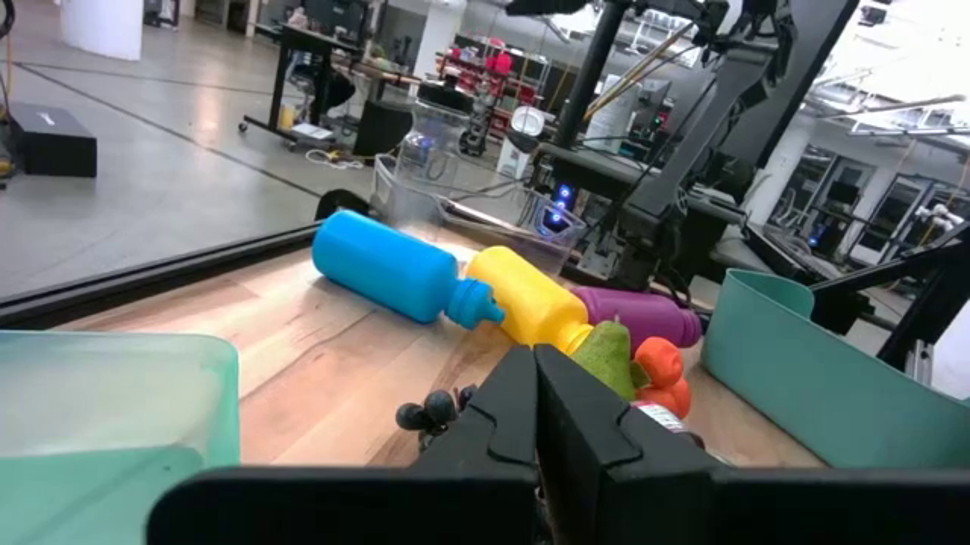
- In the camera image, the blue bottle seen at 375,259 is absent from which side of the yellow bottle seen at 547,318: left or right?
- right
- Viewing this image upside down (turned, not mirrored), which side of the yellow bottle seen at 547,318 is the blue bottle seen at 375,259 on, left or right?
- right
